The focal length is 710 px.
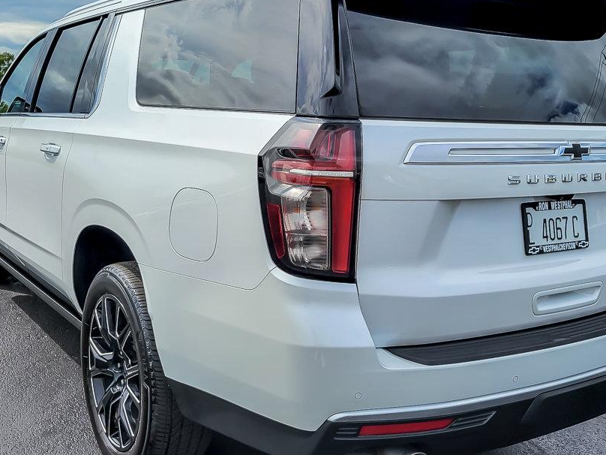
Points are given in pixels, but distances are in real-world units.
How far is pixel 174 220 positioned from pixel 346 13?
86 cm

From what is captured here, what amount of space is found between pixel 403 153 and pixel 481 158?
27 centimetres

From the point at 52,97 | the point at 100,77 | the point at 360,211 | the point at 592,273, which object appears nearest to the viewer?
the point at 360,211

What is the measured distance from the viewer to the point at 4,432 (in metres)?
3.18

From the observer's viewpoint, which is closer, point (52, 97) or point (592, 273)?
point (592, 273)

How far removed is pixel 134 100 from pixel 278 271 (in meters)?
1.23

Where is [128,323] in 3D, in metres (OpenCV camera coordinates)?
(-0.65, 0.36, 2.64)

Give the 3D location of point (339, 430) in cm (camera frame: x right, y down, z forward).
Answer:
(10, 56, 195)

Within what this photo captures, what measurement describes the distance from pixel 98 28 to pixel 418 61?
5.99ft

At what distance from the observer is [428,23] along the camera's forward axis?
221 centimetres

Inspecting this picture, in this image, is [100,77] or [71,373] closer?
[100,77]

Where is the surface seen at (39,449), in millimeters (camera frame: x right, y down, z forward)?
(-1125, 946, 3032)

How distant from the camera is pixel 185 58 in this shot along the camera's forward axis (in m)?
2.61

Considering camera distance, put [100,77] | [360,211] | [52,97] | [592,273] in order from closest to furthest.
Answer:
1. [360,211]
2. [592,273]
3. [100,77]
4. [52,97]

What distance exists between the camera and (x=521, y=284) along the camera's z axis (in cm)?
217

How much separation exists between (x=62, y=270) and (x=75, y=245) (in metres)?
0.27

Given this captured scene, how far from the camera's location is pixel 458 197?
6.64 ft

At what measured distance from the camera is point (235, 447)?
308cm

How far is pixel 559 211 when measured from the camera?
228 centimetres

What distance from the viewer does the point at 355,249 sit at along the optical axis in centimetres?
193

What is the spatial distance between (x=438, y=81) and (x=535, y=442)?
1.88 metres

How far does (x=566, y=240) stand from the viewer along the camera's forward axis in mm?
2308
